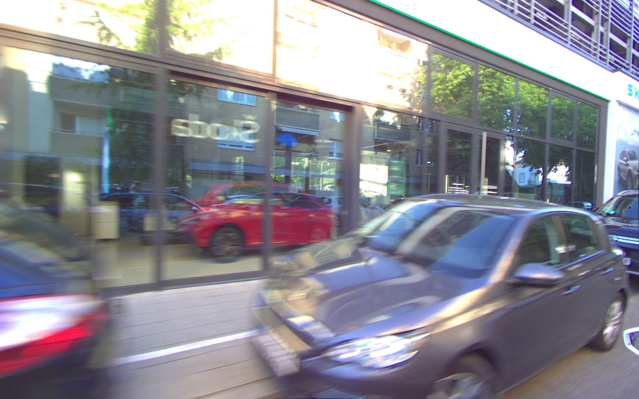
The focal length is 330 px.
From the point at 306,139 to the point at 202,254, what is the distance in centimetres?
1819

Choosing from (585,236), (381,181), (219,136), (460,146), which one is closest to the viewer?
(585,236)

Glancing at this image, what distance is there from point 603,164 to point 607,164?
0.10 metres

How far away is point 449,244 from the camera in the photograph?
3.58 m

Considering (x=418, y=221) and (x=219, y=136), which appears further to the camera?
(x=219, y=136)

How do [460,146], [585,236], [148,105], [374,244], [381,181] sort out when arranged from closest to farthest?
[374,244] < [585,236] < [148,105] < [460,146] < [381,181]

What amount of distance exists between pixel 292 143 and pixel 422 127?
57.9 feet

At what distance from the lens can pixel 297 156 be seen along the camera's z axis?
72.8ft

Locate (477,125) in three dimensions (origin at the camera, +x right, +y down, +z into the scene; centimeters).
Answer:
(377, -179, 793)

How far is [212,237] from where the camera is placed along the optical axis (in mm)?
6960

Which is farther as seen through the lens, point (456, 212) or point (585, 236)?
point (585, 236)

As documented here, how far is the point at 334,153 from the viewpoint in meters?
24.5

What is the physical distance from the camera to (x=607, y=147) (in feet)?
38.4

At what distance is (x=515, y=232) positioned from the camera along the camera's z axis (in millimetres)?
2453

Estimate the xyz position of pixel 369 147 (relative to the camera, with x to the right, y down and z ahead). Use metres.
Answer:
(3.71, -4.02, 25.33)

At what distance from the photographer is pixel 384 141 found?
27.8m

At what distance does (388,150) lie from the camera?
2794 centimetres

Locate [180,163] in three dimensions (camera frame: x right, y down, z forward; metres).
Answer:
(-7.69, -2.00, 17.87)

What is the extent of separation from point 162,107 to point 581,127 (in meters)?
34.0

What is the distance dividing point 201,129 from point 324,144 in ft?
28.1

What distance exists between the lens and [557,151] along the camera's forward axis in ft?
118

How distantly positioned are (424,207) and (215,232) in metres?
4.90

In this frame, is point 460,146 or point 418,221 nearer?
point 418,221
